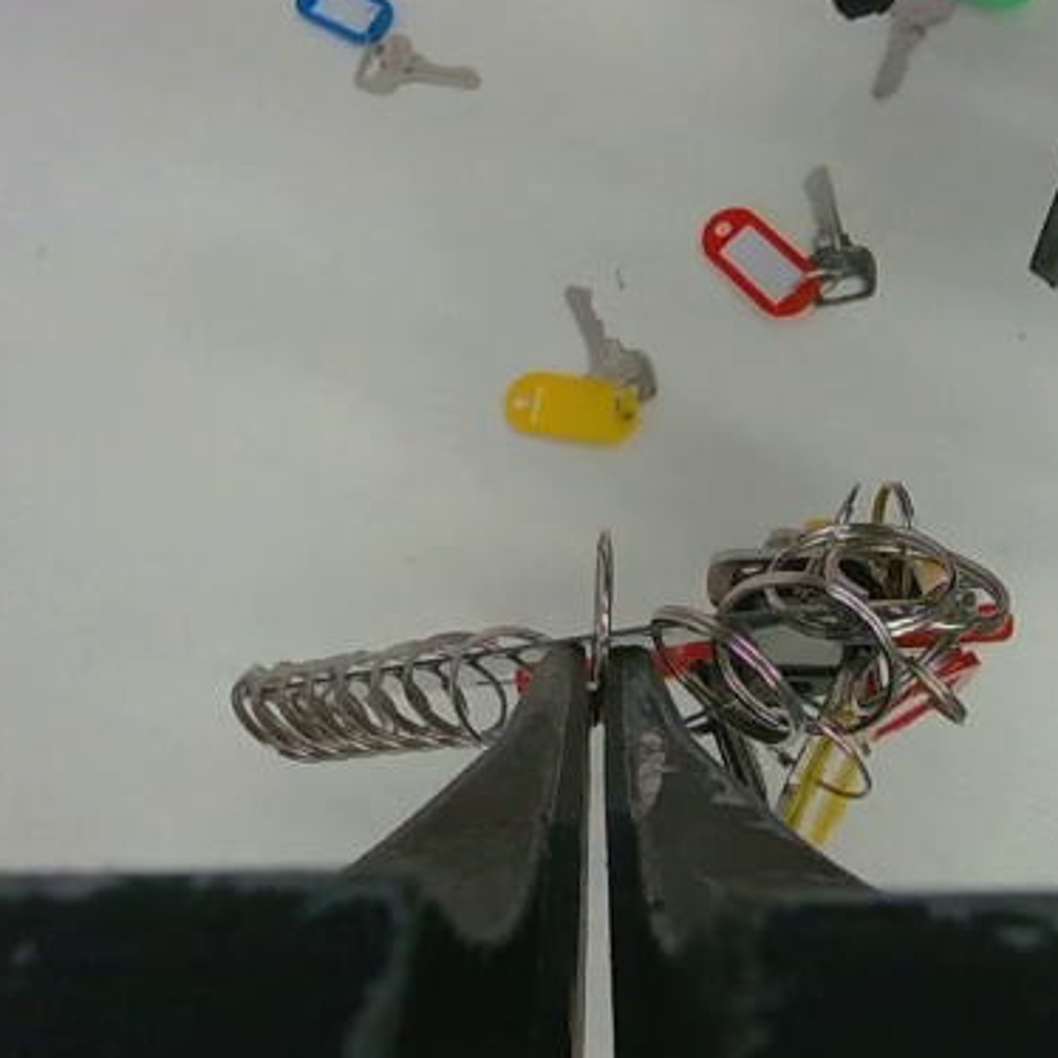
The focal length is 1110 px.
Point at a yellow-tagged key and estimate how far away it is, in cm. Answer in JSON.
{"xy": [570, 408], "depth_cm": 38.1}
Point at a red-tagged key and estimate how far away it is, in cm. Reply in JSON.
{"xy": [745, 247], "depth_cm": 38.2}
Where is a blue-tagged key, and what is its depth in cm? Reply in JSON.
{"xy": [343, 7], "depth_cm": 44.5}
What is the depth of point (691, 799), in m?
0.09
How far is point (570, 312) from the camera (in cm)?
39.3
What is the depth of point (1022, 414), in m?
0.35
